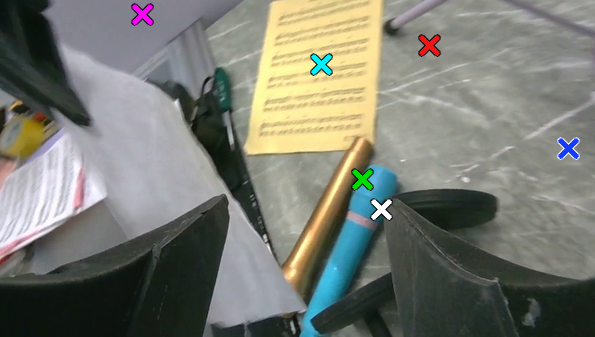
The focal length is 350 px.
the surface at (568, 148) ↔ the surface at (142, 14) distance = 0.716 m
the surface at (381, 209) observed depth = 0.393 m
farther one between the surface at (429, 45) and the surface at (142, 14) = the surface at (142, 14)
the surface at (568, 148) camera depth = 0.348 m
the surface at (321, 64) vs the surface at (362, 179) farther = the surface at (321, 64)
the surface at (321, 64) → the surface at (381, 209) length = 0.258 m
